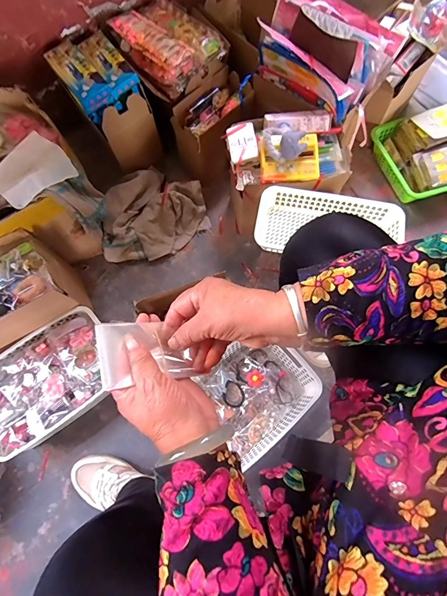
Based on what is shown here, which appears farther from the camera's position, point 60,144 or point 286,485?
point 60,144

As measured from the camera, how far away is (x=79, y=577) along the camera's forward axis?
291 millimetres

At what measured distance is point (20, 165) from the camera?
0.647 metres

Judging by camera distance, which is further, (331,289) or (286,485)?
(286,485)

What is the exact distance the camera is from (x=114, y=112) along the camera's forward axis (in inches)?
31.03

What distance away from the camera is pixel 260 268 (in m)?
0.875

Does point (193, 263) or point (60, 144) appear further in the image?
point (193, 263)

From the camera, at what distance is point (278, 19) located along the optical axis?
718 mm

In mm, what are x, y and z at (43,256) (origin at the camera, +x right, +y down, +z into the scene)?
(-351, -82, 669)

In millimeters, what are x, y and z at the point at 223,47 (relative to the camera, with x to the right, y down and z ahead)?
(1, -607, 828)

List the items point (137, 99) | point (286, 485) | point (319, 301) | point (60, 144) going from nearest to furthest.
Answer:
1. point (319, 301)
2. point (286, 485)
3. point (60, 144)
4. point (137, 99)

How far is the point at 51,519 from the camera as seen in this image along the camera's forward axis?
27.69 inches

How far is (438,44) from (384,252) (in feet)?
2.709

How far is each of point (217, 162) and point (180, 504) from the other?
790mm

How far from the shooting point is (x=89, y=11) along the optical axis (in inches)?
32.56

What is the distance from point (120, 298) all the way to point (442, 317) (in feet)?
2.353

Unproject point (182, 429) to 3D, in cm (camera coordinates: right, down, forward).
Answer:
(-3.4, 11.0, 28.8)

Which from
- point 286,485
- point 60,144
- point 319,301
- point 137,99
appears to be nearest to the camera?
point 319,301

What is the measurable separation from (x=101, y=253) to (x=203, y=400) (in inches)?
26.16

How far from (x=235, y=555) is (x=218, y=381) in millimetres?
488

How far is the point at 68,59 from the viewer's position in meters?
0.769

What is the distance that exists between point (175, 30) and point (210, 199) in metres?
0.396

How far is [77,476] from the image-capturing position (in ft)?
2.264
